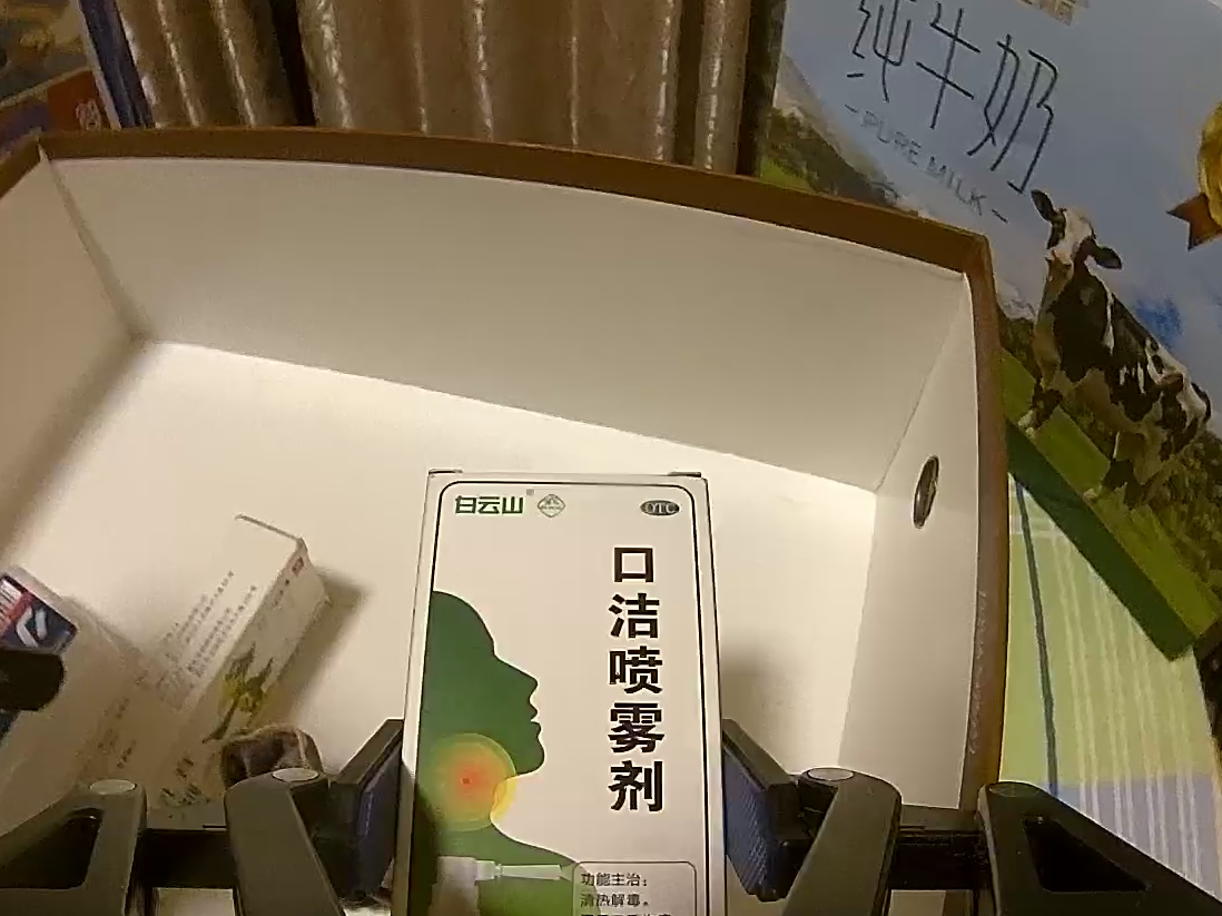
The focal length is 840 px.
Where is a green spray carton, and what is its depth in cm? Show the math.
Pixel: (563, 716)
Endpoints: (402, 722), (719, 722)
Size in pixels = 719 − 402 = 317 px
True size ≈ 4.9 cm
Distance from the camera = focal length × true size / size in pixels = 840 × 4.9 / 317 = 13.0 cm
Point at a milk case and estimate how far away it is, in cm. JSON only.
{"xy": [1120, 215], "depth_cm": 19.8}
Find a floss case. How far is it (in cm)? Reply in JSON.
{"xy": [23, 621], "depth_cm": 23.6}
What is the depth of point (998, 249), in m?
0.25
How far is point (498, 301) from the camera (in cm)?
26.8
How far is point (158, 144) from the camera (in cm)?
24.8
